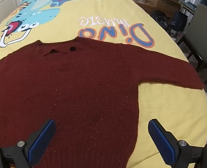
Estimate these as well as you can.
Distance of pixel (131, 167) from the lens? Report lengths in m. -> Estimated at 0.214 m.
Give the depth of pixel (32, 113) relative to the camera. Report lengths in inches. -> Pixel (32, 113) sits about 9.6 in away.
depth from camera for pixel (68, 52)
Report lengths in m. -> Somewhere near 0.358 m.
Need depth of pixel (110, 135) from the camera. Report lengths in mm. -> Maybe 247 mm.
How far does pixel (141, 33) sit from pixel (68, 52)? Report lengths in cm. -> 37.6 cm
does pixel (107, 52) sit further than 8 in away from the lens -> Yes.
